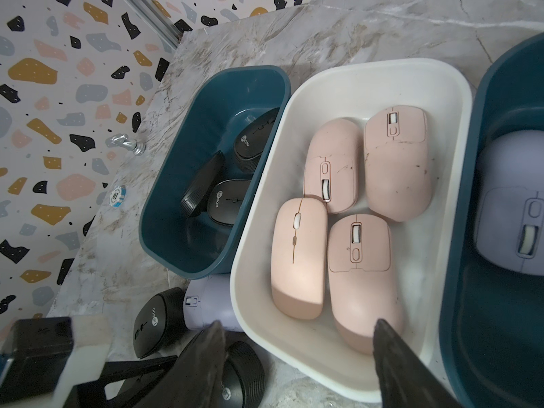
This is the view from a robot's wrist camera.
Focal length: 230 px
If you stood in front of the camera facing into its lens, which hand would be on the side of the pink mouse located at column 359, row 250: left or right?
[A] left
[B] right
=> A
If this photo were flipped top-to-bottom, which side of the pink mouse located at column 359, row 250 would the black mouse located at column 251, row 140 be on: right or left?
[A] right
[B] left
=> B
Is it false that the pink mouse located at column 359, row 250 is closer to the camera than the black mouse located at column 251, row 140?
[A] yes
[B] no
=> B
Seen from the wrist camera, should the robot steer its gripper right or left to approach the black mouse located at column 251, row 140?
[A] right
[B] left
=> B
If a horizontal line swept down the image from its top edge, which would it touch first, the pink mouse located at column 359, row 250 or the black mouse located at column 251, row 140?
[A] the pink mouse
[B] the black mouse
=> B
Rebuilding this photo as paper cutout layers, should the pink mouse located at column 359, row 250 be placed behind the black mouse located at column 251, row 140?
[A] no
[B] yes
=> A
